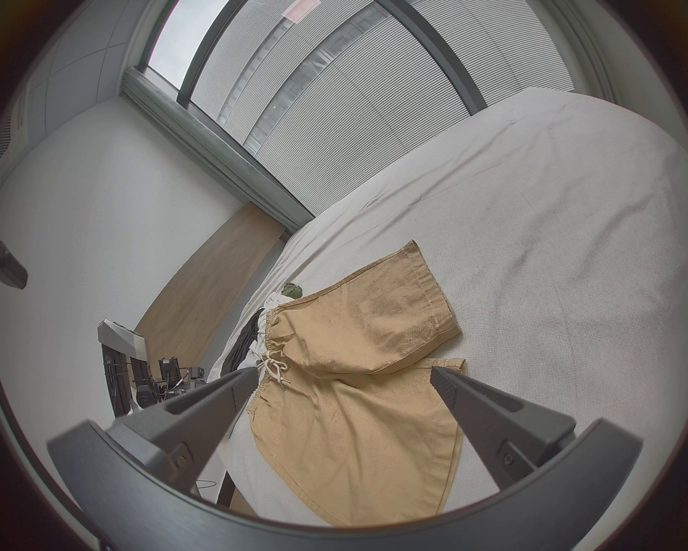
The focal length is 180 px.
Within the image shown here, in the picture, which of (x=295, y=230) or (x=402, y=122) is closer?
(x=402, y=122)

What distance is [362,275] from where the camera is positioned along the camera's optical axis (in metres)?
0.435

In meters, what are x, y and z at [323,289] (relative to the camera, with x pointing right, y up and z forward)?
(-0.056, -0.036, 0.511)

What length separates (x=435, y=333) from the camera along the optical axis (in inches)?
8.02

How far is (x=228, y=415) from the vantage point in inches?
2.37

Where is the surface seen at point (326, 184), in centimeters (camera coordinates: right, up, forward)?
(-12.7, 68.9, 129.9)

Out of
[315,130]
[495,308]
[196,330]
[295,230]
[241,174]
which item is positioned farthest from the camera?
[295,230]

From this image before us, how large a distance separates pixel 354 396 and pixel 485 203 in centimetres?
40.7

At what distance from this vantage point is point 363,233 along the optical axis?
0.575 meters

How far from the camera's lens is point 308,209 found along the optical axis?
148.6 centimetres

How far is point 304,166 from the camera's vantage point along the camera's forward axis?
1237 millimetres

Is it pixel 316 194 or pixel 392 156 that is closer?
pixel 392 156

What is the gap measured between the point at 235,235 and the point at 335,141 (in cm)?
95.8

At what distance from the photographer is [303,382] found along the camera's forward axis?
335 mm

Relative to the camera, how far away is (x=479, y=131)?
476mm

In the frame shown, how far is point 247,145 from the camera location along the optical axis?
1.177m

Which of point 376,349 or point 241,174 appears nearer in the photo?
point 376,349

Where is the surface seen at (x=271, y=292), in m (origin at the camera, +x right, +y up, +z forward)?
(-0.350, -0.078, 0.862)

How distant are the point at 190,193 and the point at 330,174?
3.570ft

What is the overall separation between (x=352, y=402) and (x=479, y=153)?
670 mm

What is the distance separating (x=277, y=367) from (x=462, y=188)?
0.614 m

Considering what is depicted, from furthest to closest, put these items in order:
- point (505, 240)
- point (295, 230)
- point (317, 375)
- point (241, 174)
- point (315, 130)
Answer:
point (295, 230) > point (241, 174) > point (315, 130) > point (317, 375) > point (505, 240)

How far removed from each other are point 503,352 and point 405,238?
1.019ft
